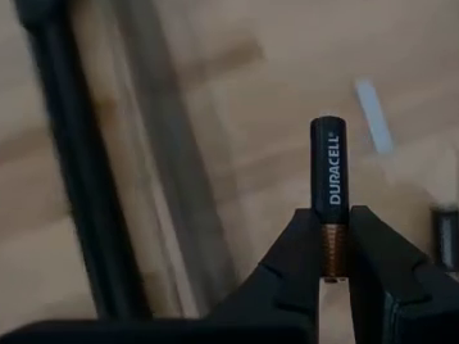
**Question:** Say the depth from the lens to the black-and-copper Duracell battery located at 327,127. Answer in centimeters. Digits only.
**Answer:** 11

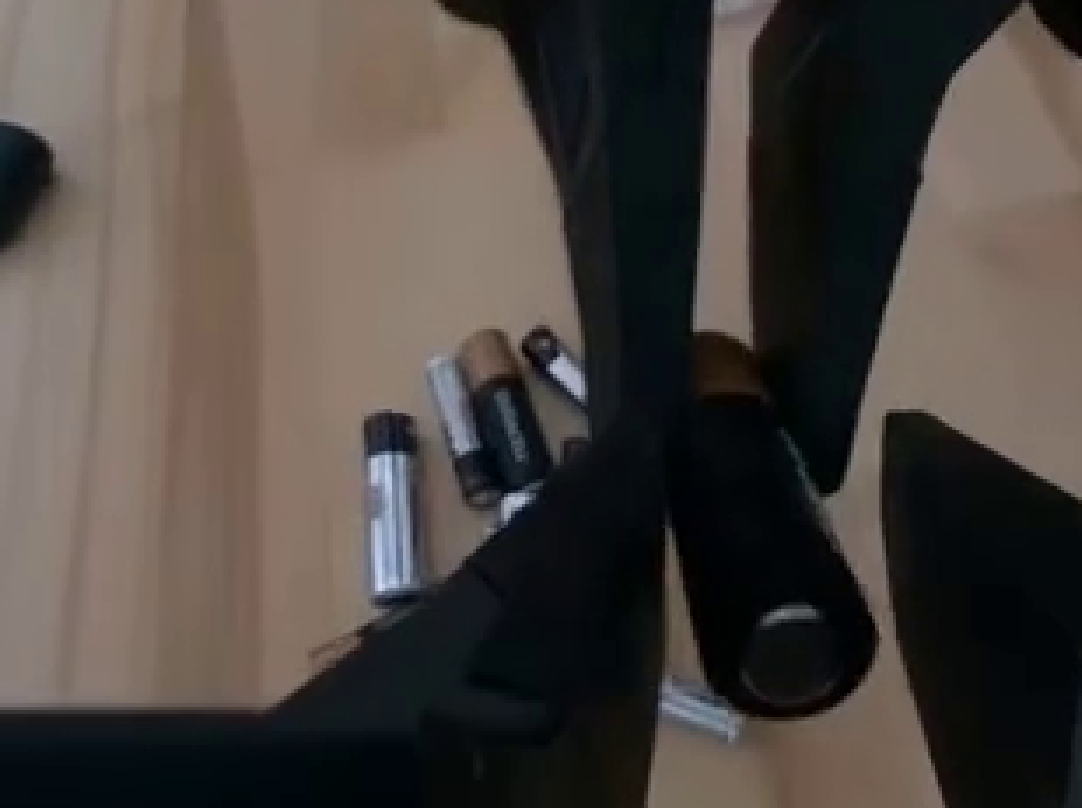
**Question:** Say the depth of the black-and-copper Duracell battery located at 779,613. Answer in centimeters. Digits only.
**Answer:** 8

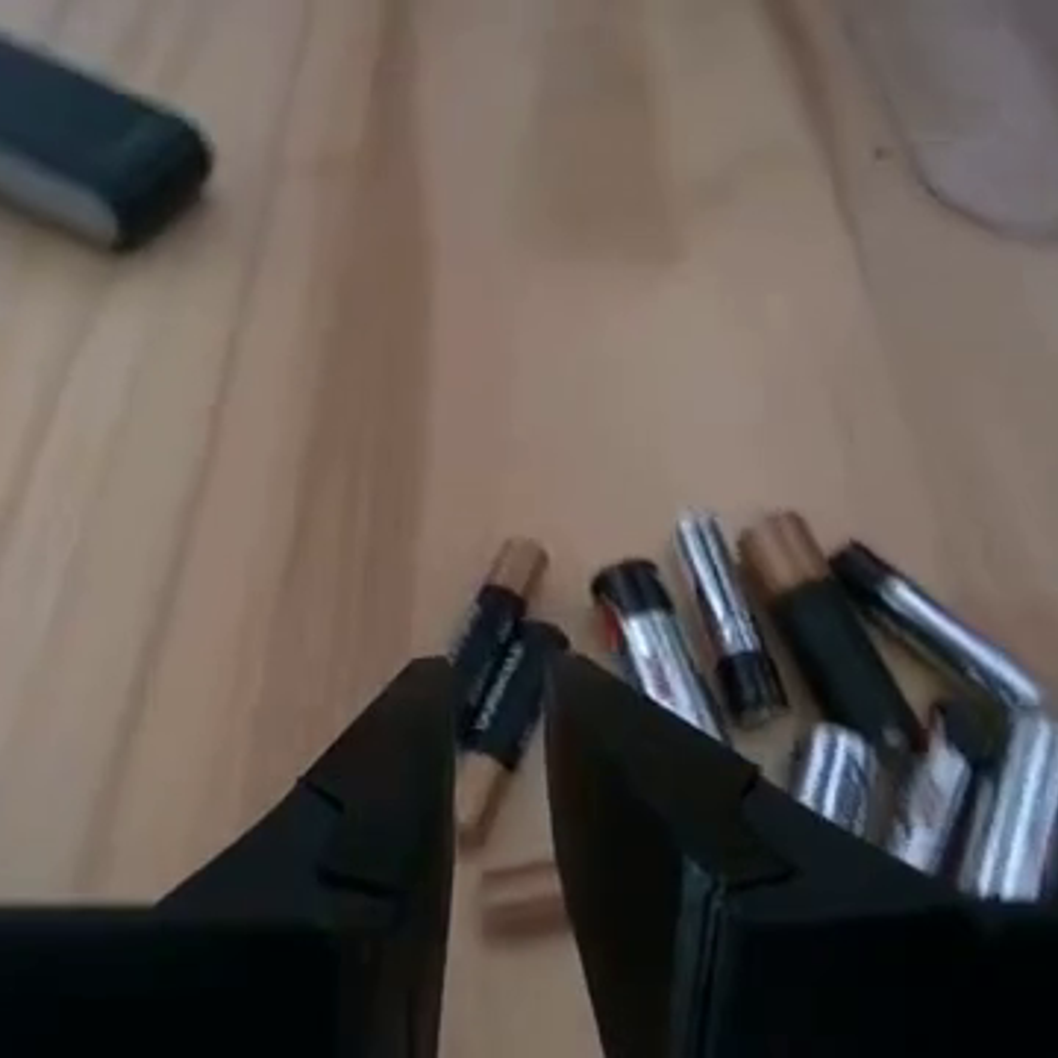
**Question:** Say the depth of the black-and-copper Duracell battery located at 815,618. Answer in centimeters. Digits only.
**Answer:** 18

